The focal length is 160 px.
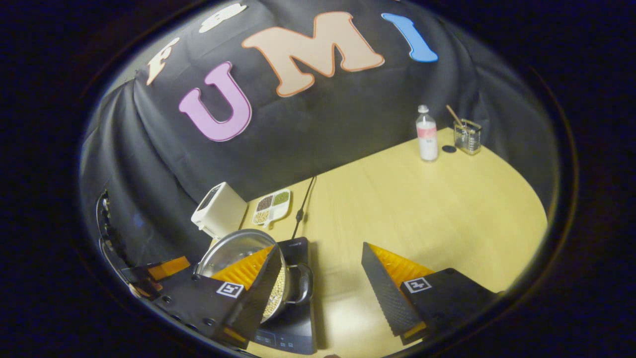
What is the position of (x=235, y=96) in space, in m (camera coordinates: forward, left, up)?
(0.381, 0.260, 0.307)

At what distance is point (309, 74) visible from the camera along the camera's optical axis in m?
0.364

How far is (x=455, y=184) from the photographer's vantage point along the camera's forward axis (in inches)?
10.79

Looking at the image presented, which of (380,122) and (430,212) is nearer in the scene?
(430,212)

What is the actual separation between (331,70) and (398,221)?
485 mm

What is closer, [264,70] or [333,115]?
[264,70]

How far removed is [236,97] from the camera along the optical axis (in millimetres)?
385

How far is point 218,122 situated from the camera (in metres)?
0.426

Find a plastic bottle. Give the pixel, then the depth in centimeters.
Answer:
(427, 134), 33.1 centimeters

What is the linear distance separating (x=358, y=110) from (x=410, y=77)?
24.1cm

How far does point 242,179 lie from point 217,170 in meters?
0.117

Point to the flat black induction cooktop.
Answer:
[293, 317]

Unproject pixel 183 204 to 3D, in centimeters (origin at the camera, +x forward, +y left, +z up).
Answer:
(58.9, 69.5, -12.6)

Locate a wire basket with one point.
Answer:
(468,135)

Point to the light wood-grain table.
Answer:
[422, 209]

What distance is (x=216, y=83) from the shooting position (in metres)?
0.329

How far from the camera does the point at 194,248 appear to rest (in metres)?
0.530

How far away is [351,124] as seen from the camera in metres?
0.486

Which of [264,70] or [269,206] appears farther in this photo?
[269,206]

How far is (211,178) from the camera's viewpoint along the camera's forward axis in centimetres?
56.8

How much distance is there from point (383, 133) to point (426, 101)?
0.757 feet
